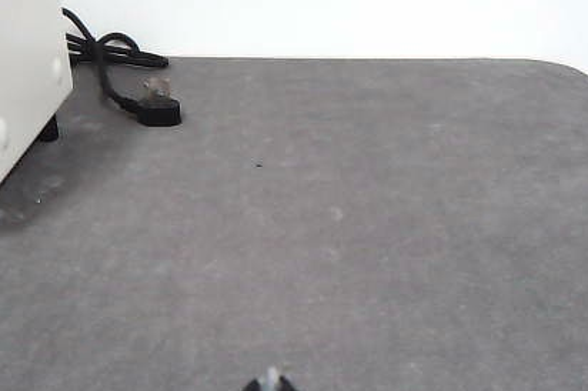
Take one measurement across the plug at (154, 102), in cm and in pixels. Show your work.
Physical size: about 3.6 cm
Edge pixels: (137, 102), (179, 102)
Apparent size = 179 - 137 = 42 px
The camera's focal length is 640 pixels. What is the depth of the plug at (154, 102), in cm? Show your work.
Distance = focal length * physical size / apparent size = 640 * 3.6 / 42 = 54.9 cm
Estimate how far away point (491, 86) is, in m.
0.684
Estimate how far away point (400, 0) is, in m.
0.722
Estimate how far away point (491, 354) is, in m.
0.323
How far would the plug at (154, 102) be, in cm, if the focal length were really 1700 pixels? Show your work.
Distance = focal length * physical size / apparent size = 1700 * 3.6 / 42 = 145.7 cm
